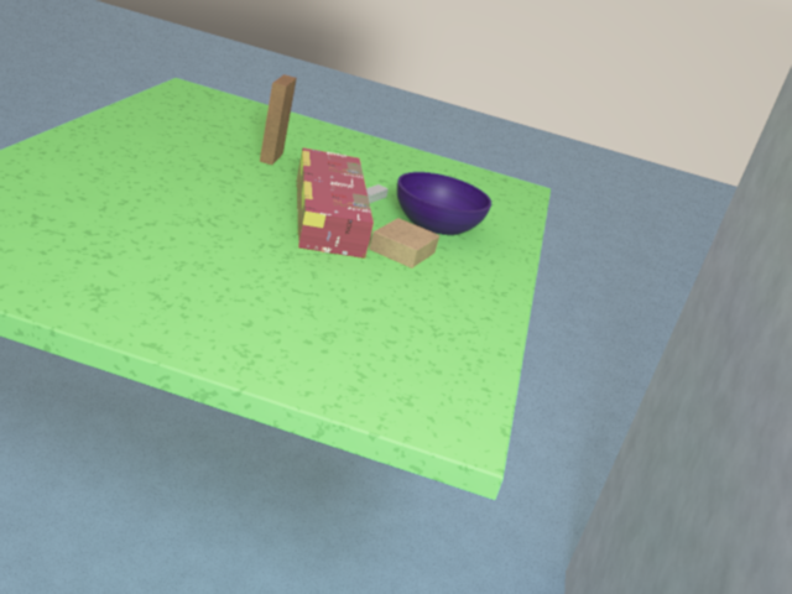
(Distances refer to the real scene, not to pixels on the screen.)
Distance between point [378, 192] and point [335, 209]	21.6 cm
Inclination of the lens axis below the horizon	27°
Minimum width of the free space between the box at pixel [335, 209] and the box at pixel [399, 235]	0.8 cm
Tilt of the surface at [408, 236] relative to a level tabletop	0°
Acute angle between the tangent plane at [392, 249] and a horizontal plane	90°
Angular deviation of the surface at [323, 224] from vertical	0°
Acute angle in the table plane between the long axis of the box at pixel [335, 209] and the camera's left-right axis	83°
